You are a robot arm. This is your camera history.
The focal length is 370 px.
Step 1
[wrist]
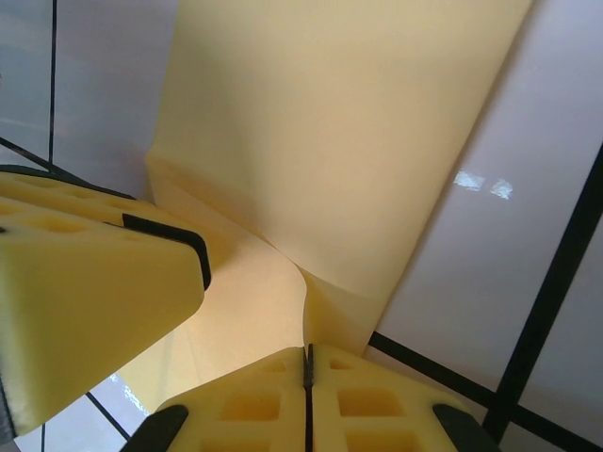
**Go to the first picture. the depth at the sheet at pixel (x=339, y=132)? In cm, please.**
8.6

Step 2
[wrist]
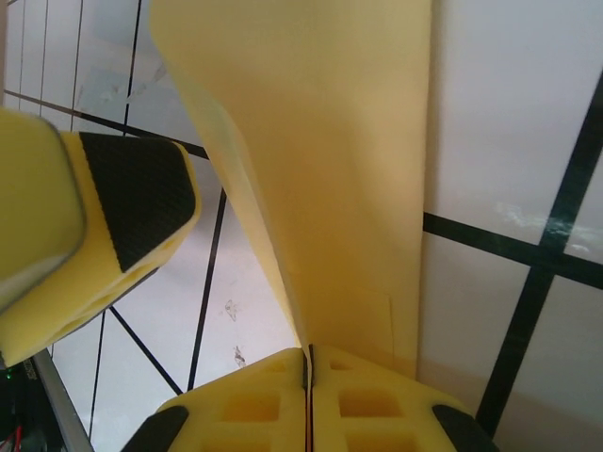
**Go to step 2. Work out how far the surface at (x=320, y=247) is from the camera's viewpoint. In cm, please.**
10.1

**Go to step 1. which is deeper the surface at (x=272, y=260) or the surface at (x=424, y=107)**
surface at (x=272, y=260)

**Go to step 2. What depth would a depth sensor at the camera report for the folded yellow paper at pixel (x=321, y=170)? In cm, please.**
10.0

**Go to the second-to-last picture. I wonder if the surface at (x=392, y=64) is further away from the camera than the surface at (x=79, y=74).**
No.

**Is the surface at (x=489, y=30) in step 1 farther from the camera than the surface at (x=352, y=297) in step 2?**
No.

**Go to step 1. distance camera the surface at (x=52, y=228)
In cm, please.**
7.4

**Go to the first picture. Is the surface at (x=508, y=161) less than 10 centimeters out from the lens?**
Yes.

